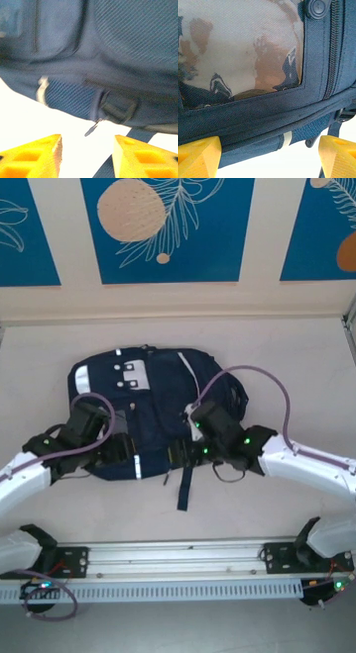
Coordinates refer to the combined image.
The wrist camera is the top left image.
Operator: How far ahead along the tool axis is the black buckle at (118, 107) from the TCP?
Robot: 2.2 inches.
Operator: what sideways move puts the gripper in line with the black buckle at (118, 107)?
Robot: Right: 1.2 inches.
